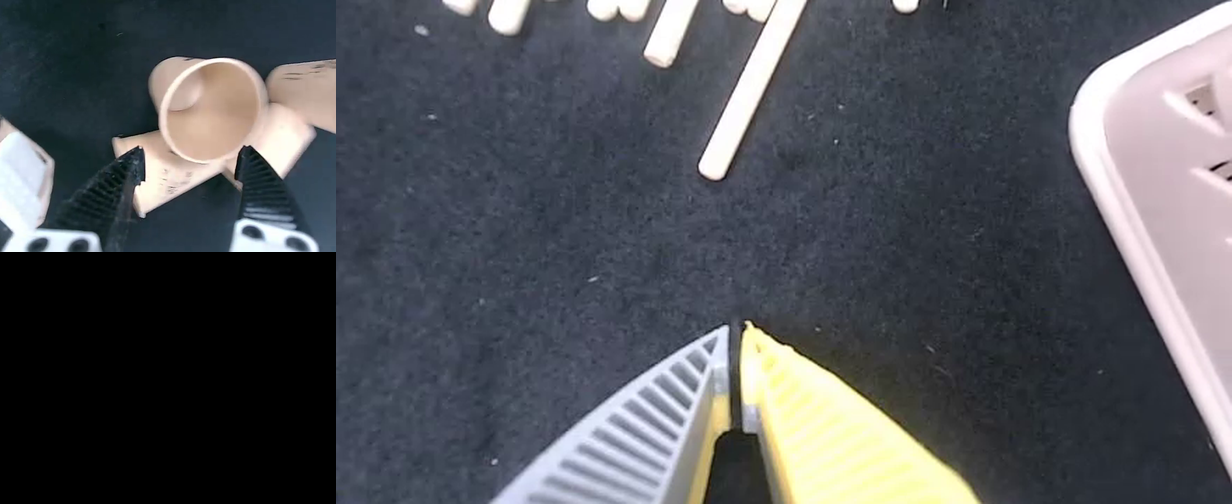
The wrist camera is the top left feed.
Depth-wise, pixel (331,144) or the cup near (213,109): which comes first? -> cup near (213,109)
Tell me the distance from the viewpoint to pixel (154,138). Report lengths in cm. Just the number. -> 21.4
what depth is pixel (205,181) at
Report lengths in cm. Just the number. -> 29.2
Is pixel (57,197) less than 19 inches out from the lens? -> yes
